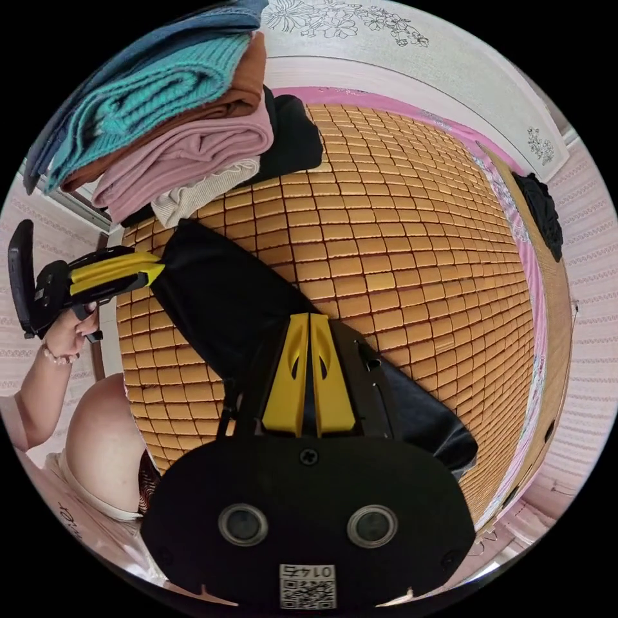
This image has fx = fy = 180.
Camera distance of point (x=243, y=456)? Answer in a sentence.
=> The estimated depth of point (x=243, y=456) from the camera is 0.043 meters.
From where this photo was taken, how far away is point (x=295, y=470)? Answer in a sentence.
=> Along the camera's viewing axis, point (x=295, y=470) is 0.040 meters out.
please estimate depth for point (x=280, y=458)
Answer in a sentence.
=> The picture puts point (x=280, y=458) at a depth of 0.043 meters.
